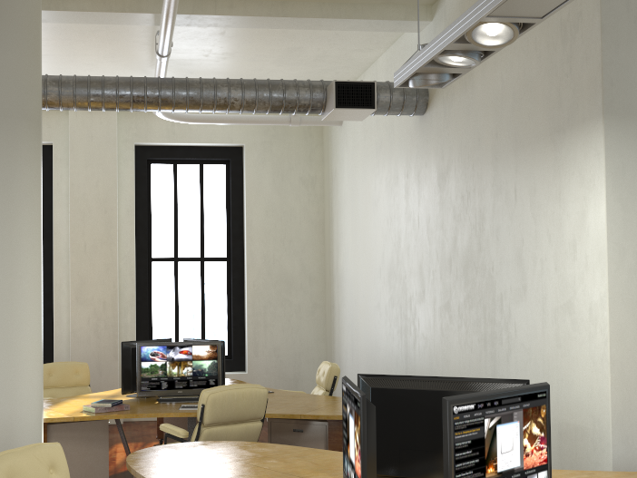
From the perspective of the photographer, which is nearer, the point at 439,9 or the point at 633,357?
the point at 633,357

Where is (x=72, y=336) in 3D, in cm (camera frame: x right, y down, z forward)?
(-338, 133, 1068)

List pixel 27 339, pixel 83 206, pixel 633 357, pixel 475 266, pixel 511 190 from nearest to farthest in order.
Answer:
pixel 27 339 < pixel 633 357 < pixel 511 190 < pixel 475 266 < pixel 83 206

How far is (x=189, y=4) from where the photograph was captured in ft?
24.2

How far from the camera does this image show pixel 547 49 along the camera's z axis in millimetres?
5851

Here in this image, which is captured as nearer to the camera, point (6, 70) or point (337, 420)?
point (6, 70)

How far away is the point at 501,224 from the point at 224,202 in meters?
13.8

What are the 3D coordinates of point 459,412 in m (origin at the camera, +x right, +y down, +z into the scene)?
(0.52, 0.65, 3.09)

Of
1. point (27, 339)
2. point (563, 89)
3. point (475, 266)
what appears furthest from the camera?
point (475, 266)

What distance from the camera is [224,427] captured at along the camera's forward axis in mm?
6059

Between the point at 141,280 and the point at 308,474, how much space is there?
7.62m

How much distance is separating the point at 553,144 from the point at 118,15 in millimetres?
3990

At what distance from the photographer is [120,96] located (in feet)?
23.9

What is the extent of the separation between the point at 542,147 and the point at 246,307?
6422mm

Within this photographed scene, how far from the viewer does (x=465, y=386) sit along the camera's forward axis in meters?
3.82

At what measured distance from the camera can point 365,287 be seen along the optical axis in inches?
390

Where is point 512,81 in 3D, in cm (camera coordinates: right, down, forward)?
(143, -117, 634)

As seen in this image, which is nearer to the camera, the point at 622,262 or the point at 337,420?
the point at 622,262

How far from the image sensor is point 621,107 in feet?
17.2

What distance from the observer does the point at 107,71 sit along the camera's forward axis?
948cm

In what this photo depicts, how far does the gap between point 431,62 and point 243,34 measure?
442 cm

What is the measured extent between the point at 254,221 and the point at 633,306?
280 inches

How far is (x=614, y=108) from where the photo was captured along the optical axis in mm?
5221
